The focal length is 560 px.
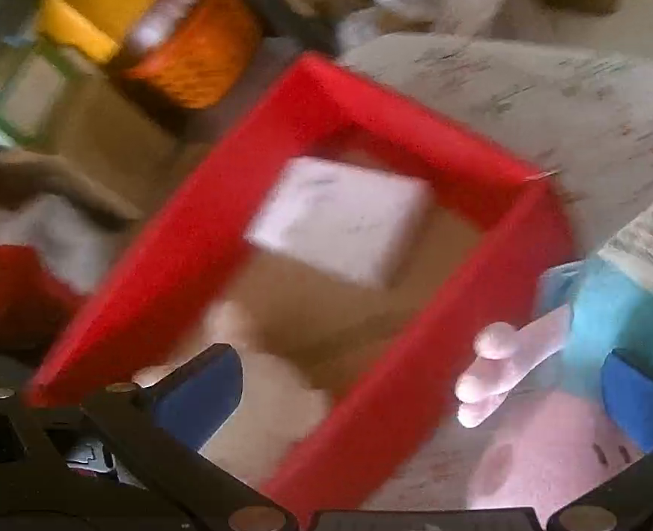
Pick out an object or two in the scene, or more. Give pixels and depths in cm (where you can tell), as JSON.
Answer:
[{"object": "red box", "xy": [396, 140]}, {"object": "cloth-covered table", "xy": [577, 95], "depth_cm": 25.8}, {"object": "white foam block", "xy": [344, 219], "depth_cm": 28.4}, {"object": "beige plush", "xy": [269, 395], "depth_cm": 24.3}]

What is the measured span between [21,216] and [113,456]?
62.7cm

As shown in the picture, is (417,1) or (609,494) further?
(417,1)

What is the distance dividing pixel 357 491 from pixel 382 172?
0.552 ft

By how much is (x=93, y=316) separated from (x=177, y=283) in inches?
2.29

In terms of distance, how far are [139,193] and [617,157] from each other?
61.9 centimetres

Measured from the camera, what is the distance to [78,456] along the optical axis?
3.40 inches

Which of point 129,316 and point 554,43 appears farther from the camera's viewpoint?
point 554,43

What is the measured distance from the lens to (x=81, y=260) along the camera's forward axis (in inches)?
26.37

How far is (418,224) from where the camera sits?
0.276 metres

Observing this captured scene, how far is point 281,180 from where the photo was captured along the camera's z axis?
329mm

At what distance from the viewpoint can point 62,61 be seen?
639mm

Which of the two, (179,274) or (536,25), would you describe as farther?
(536,25)

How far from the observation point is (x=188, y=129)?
0.760m

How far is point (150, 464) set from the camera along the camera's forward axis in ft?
0.252

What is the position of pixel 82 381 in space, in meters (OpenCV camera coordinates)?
(-0.160, 0.075, 0.335)

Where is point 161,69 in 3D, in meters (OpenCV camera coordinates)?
(-0.227, -0.252, 0.692)

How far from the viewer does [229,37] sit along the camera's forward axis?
2.395 ft
